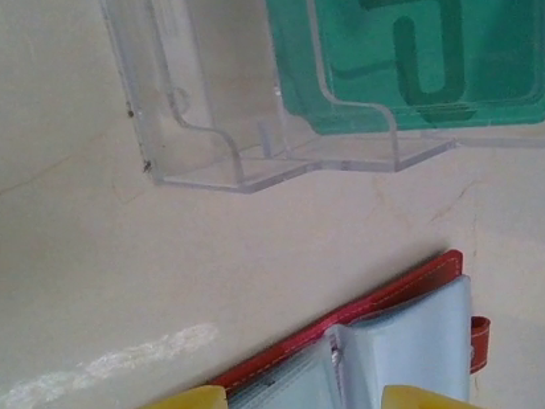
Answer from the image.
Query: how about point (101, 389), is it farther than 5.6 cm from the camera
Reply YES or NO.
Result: YES
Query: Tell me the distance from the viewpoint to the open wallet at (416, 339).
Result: 18.9 cm
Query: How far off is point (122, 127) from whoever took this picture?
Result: 12.4 cm
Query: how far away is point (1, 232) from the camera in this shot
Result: 11.1 cm
